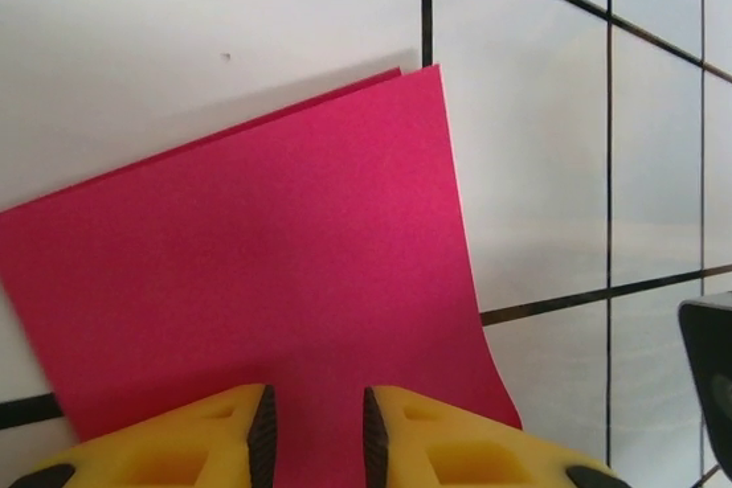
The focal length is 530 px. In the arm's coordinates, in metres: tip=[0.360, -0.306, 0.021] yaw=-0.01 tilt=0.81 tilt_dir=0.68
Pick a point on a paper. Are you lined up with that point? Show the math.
Paper: pixel (249, 255)
Going straight down, the gripper lands at: (283, 394)
Gap right in the image ≈ -0.007 m
Gap up in the image ≈ 0.028 m
Image right, in the arm's axes = (cos(yaw), sin(yaw)) = (cos(-0.01), sin(-0.01)) = (1.000, -0.010)
Image up, in the arm's axes = (-sin(yaw), cos(yaw)) = (0.010, 1.000)
Move = gap right · image right + gap up · image up = -0.007 · (1.000, -0.010) + 0.028 · (0.010, 1.000) = (-0.007, 0.028) m
Target = tip + move = (0.360, -0.306) + (-0.007, 0.028) = (0.353, -0.278) m
Length of the move = √((-0.007)² + 0.028²) = 0.029 m
Lined up (within 0.02 m)? 0.029 ≥ 0.02, so no
